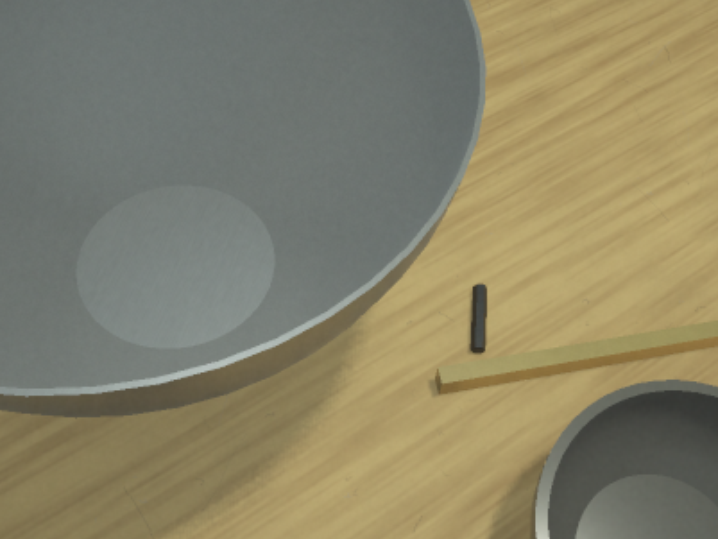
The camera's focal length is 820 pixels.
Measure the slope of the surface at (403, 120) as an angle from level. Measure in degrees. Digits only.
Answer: 62
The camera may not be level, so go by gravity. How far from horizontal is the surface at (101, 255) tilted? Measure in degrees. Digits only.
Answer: 0
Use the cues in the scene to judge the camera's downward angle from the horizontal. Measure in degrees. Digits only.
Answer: 58
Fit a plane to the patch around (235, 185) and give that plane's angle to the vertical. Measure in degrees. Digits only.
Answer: 44
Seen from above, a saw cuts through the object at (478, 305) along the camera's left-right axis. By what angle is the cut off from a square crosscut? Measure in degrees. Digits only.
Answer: 3
